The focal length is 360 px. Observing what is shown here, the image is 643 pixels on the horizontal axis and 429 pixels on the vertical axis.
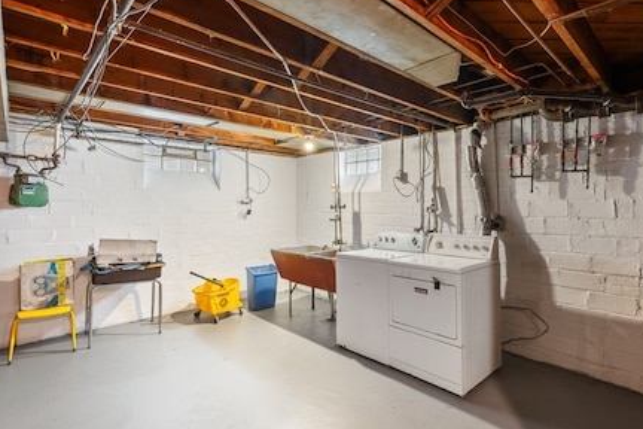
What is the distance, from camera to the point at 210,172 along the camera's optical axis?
509 cm

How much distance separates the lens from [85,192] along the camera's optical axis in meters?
4.30

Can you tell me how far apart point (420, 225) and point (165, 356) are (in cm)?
274

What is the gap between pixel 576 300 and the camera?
101 inches

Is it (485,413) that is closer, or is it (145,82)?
(485,413)

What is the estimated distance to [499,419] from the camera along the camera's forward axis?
6.90 ft

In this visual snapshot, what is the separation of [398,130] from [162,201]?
297 centimetres

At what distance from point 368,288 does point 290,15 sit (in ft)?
7.14

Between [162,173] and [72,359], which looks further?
[162,173]

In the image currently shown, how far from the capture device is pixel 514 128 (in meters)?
2.98

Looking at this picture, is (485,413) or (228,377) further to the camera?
(228,377)

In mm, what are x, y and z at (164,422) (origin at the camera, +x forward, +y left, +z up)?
(2427, 952, -1316)

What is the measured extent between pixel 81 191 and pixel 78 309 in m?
1.24

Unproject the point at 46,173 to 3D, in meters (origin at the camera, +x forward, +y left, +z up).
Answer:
(4.09, 2.65, 0.39)

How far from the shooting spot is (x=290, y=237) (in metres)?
5.82

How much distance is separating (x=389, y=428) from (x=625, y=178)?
240cm

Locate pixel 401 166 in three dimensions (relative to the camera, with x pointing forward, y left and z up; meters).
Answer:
(4.02, -0.95, 0.55)

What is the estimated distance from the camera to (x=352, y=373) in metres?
2.90

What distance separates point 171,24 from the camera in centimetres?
216

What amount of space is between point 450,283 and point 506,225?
104 cm

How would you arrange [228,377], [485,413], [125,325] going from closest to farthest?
[485,413] → [228,377] → [125,325]

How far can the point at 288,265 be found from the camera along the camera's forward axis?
4.43 m

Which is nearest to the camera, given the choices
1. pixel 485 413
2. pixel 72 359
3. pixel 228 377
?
pixel 485 413
